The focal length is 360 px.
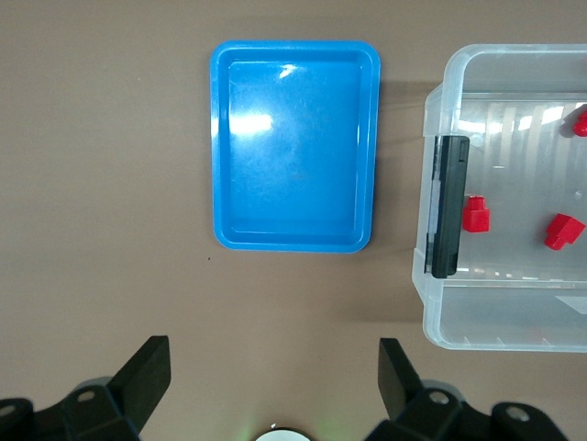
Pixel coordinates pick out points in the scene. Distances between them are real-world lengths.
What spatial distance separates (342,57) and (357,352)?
1.688 ft

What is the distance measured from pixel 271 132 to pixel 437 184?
0.28 meters

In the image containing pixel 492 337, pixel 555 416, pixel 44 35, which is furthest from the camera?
pixel 555 416

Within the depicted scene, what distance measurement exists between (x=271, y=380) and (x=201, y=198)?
372 millimetres

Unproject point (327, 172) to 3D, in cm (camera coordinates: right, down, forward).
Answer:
(5.3, -8.8, 60.0)

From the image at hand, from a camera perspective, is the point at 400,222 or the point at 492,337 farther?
the point at 400,222

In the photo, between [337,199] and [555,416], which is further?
[555,416]

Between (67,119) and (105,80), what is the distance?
0.10m

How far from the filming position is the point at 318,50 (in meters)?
0.54

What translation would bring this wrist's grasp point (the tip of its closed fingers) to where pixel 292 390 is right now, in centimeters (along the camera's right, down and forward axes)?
(0.2, 26.2, 52.6)

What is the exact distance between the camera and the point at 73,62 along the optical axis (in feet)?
1.90

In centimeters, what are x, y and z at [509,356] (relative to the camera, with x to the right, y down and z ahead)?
(39.7, 24.5, 65.7)

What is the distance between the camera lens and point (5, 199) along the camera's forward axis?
62.9 cm

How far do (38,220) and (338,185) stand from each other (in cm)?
54.1

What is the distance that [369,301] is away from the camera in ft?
2.11

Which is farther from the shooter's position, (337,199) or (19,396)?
(19,396)

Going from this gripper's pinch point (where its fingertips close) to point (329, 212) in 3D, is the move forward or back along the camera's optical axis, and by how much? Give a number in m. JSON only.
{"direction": "forward", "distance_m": 0.448}

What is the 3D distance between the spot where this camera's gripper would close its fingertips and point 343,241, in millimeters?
450

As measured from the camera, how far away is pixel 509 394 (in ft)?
2.21

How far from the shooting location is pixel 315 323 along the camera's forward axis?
65.8cm

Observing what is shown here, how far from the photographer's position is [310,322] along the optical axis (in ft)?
2.16

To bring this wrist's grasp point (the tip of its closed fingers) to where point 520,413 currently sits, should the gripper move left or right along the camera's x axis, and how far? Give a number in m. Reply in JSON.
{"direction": "right", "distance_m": 0.070}

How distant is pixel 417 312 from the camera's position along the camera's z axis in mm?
646

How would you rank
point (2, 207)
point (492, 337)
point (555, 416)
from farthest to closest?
point (555, 416) > point (2, 207) > point (492, 337)

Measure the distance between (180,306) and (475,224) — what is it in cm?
53.5

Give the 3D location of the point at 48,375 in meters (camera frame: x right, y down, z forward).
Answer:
(-0.494, 0.300, 0.702)

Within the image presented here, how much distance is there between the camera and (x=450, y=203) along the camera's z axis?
43.2 cm
